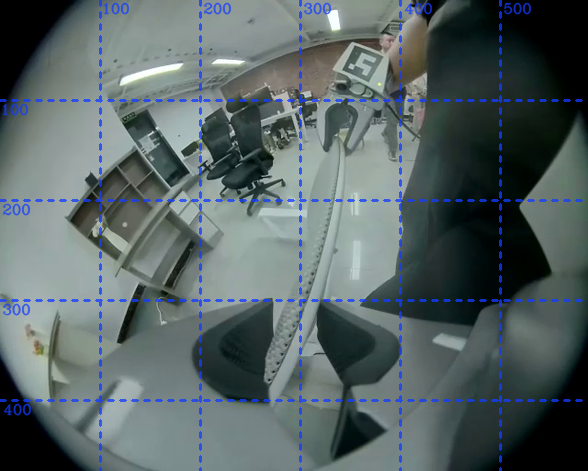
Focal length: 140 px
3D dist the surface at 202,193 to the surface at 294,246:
2.75 m
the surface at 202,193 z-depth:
2.71 m
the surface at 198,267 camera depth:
1.36 m
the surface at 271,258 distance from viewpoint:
1.19 m
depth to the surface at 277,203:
1.62 m
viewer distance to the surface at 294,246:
1.19 m
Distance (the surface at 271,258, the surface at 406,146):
2.78 m
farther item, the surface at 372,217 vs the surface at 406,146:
the surface at 406,146
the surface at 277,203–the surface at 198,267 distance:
1.17 m
